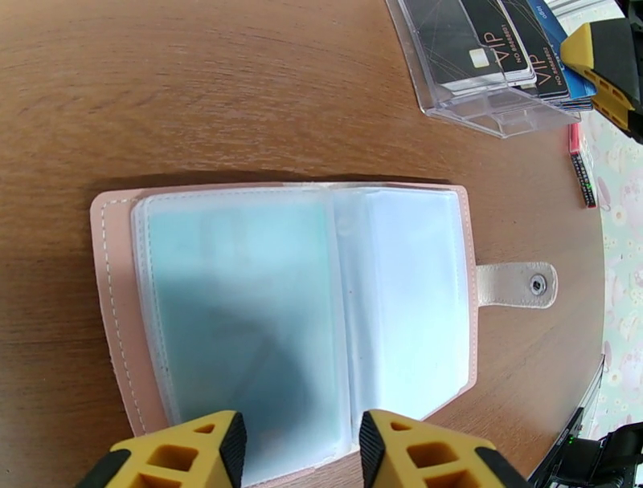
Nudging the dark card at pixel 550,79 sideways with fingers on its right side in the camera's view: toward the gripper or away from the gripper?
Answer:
toward the gripper
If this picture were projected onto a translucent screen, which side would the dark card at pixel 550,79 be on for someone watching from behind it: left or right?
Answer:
left
